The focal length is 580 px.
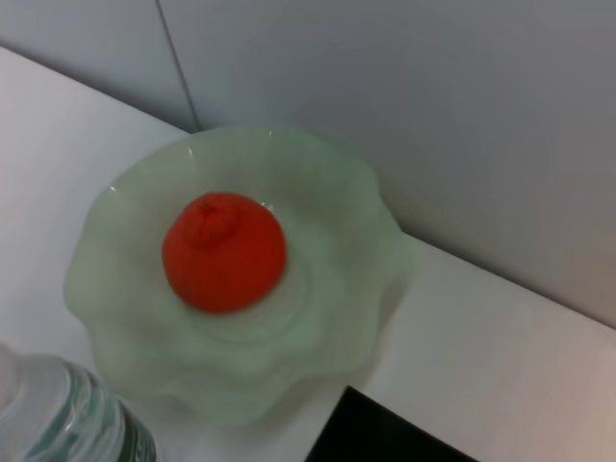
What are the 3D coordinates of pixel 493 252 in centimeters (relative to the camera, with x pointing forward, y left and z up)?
(41.9, -12.8, -1.5)

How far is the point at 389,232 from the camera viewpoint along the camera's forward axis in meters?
0.394

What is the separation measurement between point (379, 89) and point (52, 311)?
27.5cm

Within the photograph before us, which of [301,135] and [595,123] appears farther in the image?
[301,135]

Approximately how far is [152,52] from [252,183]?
0.460ft

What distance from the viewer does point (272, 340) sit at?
1.274 ft

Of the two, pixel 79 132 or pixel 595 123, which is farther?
pixel 79 132

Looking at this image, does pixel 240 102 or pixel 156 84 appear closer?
pixel 240 102

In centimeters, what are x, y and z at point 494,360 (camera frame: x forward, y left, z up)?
(37.6, -11.5, -8.2)

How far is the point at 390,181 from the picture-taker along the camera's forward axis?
0.427 meters

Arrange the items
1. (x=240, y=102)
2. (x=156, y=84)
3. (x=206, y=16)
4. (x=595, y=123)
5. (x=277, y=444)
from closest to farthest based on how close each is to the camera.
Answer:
(x=595, y=123) → (x=277, y=444) → (x=206, y=16) → (x=240, y=102) → (x=156, y=84)

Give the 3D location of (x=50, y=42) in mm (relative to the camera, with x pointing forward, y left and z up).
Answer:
(550, 247, 177)

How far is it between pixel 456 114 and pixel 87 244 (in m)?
0.263

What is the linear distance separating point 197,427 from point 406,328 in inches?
5.84

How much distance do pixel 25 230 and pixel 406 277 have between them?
0.296 m

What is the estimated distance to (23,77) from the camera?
56.7 centimetres

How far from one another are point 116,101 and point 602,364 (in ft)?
1.471

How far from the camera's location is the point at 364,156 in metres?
0.424

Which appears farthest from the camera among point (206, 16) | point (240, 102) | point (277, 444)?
point (240, 102)

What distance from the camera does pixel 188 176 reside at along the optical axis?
17.25 inches

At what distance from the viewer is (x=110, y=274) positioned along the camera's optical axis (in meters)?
0.401

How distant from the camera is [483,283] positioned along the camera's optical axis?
409mm

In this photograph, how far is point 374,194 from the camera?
405 mm
